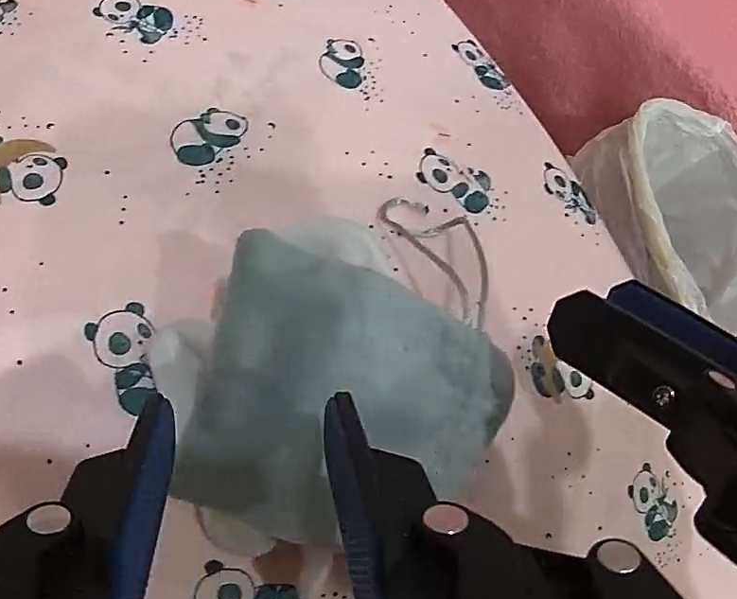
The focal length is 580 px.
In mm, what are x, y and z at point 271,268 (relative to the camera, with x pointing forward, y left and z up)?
(149, 25, 8)

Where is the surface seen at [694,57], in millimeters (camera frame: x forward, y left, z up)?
(357, -252, 169)

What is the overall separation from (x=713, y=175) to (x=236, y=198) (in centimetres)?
37.8

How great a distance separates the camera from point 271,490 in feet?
0.471

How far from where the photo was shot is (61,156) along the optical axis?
0.567ft

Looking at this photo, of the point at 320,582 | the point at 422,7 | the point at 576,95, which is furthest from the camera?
the point at 576,95

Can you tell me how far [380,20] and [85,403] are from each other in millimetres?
225

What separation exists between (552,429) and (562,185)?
12.0cm

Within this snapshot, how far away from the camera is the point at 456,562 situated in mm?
75

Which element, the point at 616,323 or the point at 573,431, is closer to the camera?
the point at 616,323

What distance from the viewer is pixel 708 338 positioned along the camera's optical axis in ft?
0.479

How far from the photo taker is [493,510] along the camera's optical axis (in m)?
0.192

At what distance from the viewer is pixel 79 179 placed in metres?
0.173

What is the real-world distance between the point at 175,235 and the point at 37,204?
47 millimetres

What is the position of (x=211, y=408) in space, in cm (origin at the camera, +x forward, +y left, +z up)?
(14.5, 4.0, -2.8)

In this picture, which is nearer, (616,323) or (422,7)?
(616,323)

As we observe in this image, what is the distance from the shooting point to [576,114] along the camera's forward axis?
1.400 ft

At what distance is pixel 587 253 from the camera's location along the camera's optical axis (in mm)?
261

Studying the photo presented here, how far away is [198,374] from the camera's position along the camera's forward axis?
156 mm

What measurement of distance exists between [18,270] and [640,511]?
255 mm

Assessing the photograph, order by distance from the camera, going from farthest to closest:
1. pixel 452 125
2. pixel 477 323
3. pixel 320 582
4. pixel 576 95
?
1. pixel 576 95
2. pixel 452 125
3. pixel 477 323
4. pixel 320 582

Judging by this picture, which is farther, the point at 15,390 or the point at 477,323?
the point at 477,323
